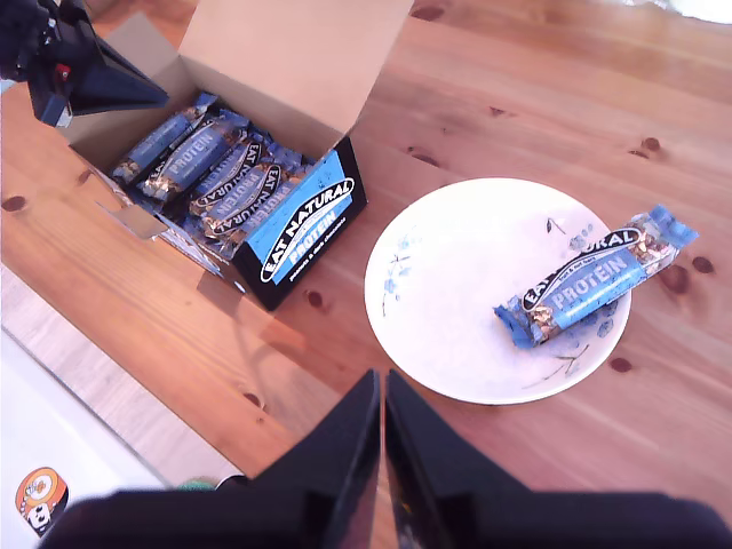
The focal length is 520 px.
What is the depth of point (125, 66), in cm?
35.7
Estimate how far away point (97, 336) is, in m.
0.472
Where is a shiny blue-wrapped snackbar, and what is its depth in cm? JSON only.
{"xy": [642, 248], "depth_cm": 35.2}
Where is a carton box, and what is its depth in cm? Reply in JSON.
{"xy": [293, 63], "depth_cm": 45.0}
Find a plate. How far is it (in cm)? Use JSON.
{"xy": [476, 240], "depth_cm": 44.1}
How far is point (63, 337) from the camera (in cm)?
47.8
